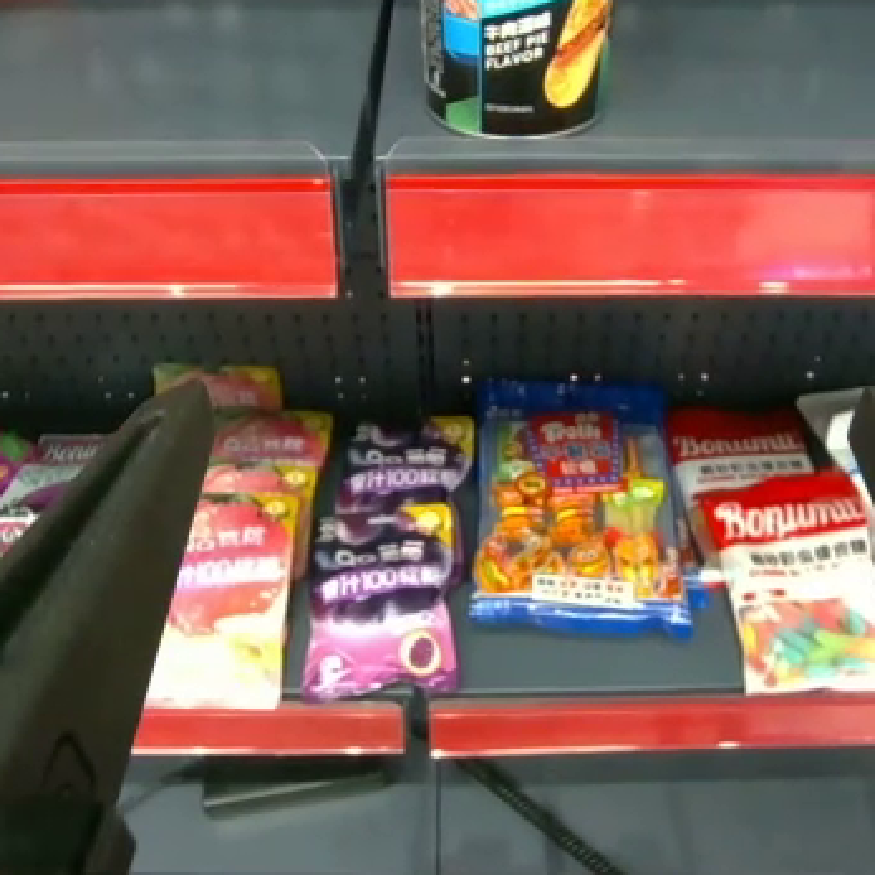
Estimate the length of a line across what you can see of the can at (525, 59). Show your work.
Real span: about 6.1 cm
Edges: (424, 59), (606, 59)
Span in pixels = 606 - 424 = 182 px
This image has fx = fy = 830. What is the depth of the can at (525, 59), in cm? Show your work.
Depth = focal length * real span / span in pixels = 830 * 6.1 / 182 = 27.8 cm
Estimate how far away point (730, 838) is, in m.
0.895
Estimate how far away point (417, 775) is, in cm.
92.2
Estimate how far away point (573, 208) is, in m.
0.275
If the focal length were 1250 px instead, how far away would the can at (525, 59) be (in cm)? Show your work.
Depth = focal length * real span / span in pixels = 1250 * 6.1 / 182 = 41.9 cm
